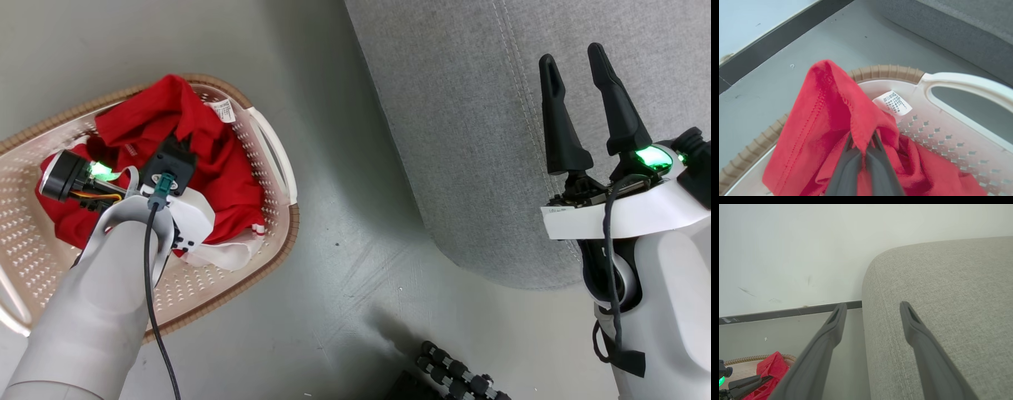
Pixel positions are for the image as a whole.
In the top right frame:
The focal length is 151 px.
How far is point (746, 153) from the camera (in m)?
0.099
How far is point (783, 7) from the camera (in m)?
0.302
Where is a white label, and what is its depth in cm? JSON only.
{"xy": [892, 103], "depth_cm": 14.2}
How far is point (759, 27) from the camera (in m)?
0.290
